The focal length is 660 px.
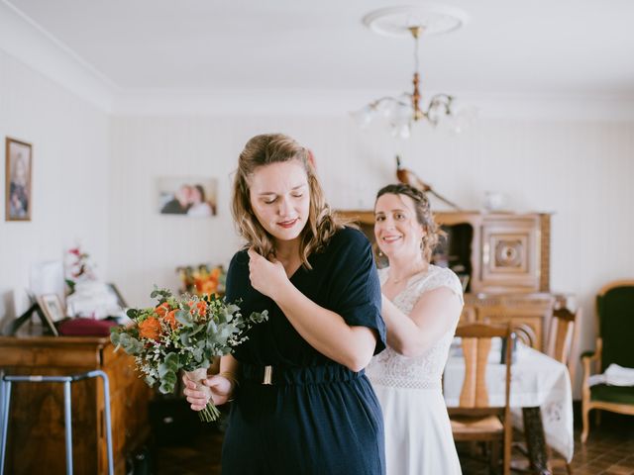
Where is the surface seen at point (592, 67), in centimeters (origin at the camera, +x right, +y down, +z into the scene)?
(198, -122, 473)

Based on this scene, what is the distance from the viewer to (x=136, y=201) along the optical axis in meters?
5.73

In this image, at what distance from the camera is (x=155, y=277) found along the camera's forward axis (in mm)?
5758

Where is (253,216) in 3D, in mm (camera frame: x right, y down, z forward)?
(-148, -49, 1524)

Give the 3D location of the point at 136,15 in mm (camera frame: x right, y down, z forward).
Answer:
(-980, -1206, 3568)

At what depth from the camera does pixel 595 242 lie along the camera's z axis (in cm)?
583

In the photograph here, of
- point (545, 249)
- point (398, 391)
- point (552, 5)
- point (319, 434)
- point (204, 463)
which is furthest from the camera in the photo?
point (545, 249)

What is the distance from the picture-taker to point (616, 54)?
172 inches

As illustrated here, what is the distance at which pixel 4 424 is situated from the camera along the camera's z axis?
3.27 meters

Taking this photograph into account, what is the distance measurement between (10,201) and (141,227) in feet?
6.49

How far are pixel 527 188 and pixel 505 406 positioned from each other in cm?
277

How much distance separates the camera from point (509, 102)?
577 cm

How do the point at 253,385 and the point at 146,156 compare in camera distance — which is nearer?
the point at 253,385

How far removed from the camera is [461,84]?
17.6ft

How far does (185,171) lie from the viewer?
18.8 ft

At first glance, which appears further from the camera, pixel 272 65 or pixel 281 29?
pixel 272 65

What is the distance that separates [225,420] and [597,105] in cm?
413

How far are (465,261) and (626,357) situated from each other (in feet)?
4.93

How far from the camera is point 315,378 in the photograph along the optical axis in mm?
1457

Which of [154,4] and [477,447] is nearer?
[154,4]

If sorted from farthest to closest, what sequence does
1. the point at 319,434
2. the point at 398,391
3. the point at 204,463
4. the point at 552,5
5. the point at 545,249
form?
the point at 545,249 → the point at 204,463 → the point at 552,5 → the point at 398,391 → the point at 319,434

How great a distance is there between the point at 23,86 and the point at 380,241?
2.73m

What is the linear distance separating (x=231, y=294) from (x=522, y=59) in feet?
11.9
